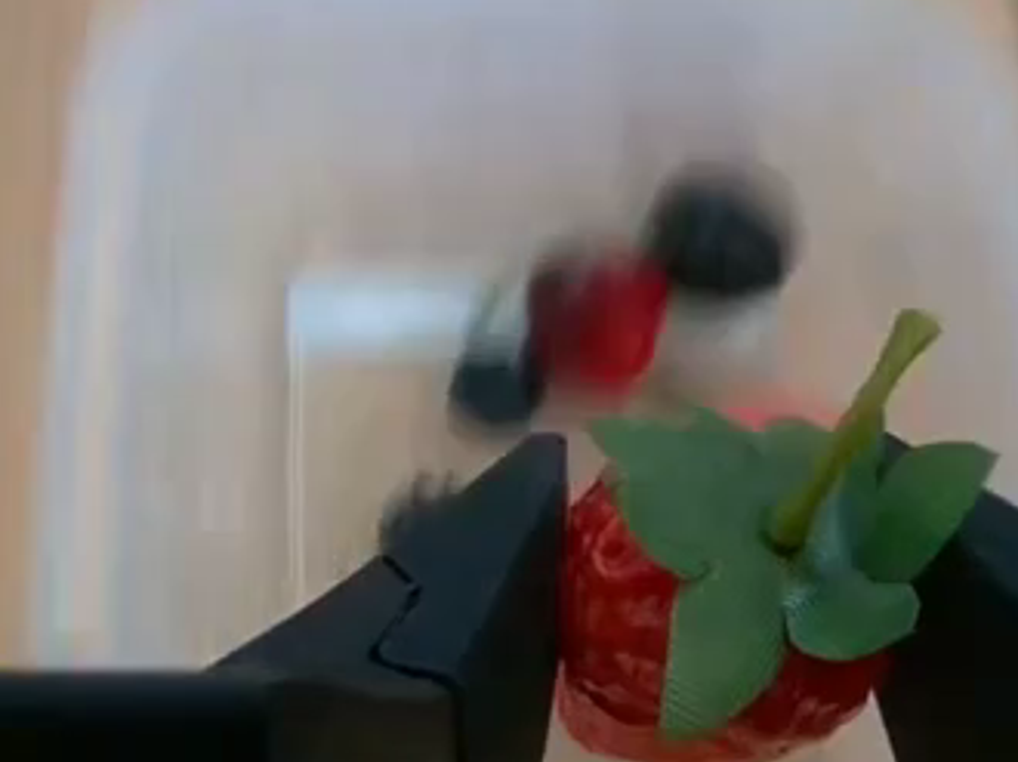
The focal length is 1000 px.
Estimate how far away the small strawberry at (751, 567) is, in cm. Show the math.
Physical size ≈ 3.6 cm
Edge pixels: (562, 635), (983, 484)
Size in pixels = √((983 - 562)² + (635 - 484)²) = 447 px
Depth = focal length × physical size / size in pixels = 1000 × 3.6 / 447 = 8.1 cm
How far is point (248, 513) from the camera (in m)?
0.15
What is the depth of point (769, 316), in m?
0.18
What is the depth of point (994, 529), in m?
0.08
